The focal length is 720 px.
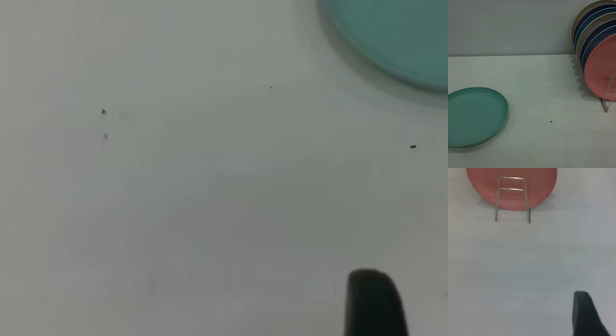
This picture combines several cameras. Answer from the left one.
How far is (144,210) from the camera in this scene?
18.64 inches

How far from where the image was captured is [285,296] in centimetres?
43.7

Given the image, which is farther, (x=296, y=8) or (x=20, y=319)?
(x=296, y=8)

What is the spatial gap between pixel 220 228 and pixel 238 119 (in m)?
0.08

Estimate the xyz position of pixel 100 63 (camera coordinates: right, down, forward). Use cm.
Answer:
(-8.9, -7.6, 52.6)

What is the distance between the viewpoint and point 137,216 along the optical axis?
18.61 inches

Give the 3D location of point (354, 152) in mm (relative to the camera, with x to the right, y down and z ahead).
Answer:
(85, -10, 469)

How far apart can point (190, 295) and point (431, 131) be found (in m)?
0.19

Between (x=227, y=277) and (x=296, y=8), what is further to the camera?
(x=296, y=8)

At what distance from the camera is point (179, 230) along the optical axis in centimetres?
46.4

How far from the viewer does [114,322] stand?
0.45 m

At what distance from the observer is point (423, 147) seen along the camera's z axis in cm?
46.4

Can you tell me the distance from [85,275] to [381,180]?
197 mm

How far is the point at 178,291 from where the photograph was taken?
0.45m

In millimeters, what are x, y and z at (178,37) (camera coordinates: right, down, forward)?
(-33, -95, 526)

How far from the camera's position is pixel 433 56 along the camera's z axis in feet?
1.60

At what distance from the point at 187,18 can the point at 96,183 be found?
0.14 meters

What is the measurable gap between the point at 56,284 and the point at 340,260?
0.583ft

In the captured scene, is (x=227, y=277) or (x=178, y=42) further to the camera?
(x=178, y=42)

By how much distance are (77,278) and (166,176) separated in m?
0.09

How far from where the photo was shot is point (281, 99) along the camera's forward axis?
1.618 ft
